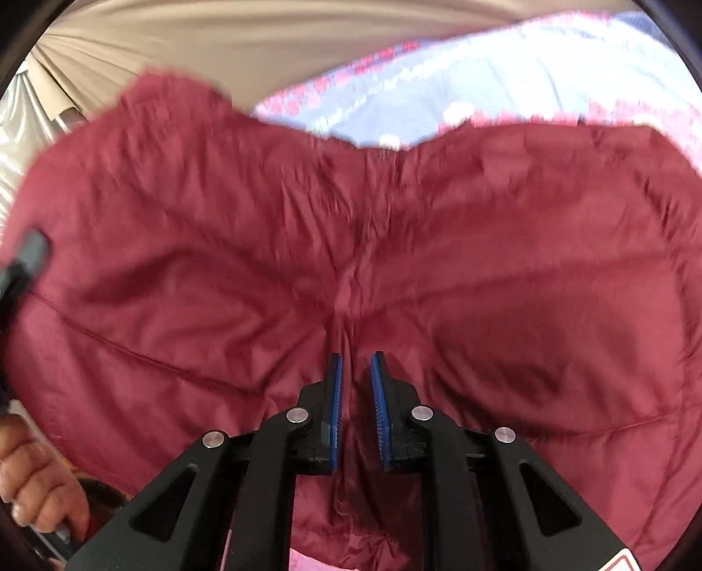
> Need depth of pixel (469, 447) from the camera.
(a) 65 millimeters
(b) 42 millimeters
a
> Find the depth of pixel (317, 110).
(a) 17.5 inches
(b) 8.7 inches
a
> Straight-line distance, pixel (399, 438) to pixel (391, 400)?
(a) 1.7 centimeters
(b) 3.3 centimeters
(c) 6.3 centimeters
a
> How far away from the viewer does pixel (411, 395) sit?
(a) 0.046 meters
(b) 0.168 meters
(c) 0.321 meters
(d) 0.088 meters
d
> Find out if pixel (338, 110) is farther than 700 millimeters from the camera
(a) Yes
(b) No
b
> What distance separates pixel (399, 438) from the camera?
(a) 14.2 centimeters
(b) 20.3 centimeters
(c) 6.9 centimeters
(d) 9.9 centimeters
c
